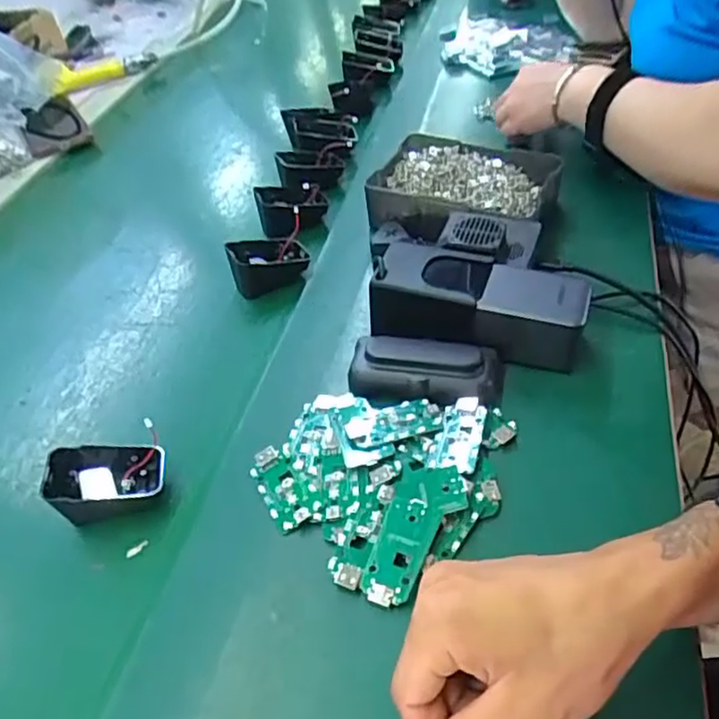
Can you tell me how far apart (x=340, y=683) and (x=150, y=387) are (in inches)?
11.46

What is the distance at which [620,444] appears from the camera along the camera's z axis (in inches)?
16.47

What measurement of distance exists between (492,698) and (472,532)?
0.14m

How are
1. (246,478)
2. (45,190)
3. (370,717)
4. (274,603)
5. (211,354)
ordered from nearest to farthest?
(370,717), (274,603), (246,478), (211,354), (45,190)

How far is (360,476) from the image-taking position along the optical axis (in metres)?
0.41

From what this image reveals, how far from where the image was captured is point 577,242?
585 mm

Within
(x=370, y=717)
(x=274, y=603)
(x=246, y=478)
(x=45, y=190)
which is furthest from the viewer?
(x=45, y=190)

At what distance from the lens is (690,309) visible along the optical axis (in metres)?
0.68

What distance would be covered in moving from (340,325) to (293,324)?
3.8 cm

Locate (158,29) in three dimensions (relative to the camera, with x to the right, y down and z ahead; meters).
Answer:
(-0.359, -0.590, 1.241)

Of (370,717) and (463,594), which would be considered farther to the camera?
(370,717)

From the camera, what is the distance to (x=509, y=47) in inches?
35.74

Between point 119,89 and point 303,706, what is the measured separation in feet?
3.25

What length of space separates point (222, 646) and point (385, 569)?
98 millimetres

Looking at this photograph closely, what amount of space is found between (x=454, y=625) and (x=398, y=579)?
12.0cm

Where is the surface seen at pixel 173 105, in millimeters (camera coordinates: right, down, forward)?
(-289, -396, 1071)

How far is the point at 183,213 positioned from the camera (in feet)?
3.45

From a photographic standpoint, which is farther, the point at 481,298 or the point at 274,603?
the point at 481,298

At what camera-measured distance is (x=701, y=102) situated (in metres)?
0.53

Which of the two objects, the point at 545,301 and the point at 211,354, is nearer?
the point at 545,301

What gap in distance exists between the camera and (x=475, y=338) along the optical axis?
49.3 centimetres

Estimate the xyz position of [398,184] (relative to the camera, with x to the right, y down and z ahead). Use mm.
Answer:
(38, -165, 628)

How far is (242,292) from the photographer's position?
1.938 feet
